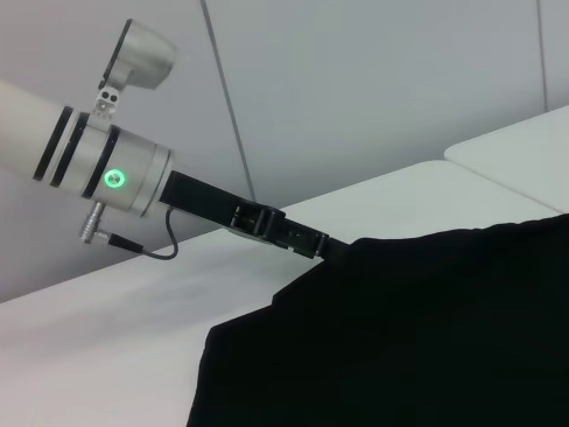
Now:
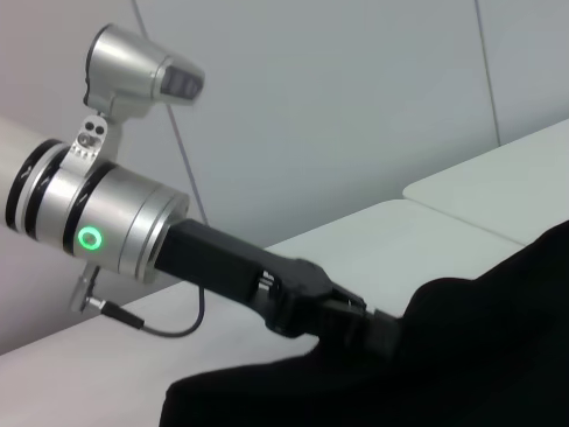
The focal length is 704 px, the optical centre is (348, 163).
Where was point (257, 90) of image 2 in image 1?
[303, 41]
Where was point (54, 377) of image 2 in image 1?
[94, 310]
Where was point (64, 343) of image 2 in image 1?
[105, 278]
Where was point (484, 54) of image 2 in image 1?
[538, 16]
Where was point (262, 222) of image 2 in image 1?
[301, 173]
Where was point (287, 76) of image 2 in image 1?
[335, 29]
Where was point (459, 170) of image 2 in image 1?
[503, 135]
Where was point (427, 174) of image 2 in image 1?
[469, 136]
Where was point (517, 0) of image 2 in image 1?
out of view
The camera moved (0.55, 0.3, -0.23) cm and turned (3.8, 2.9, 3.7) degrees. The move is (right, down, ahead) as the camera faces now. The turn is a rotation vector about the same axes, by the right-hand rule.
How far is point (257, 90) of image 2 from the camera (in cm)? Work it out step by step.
Match in image 1: (303, 41)
Lens distortion: small
With the camera's turn undone = (303, 41) rotated by (-3.8, -2.9, -3.7) degrees = (261, 92)
Shift in x = 261 - 257 = 4 px, too small to triangulate
Estimated depth: about 77.6 cm
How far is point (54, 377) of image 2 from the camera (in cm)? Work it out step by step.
Match in image 1: (94, 310)
Lens distortion: small
With the camera's turn undone = (94, 310) rotated by (-3.8, -2.9, -3.7) degrees = (60, 381)
Shift in x = 60 - 54 = 6 px, too small to triangulate
Estimated depth: about 60.8 cm
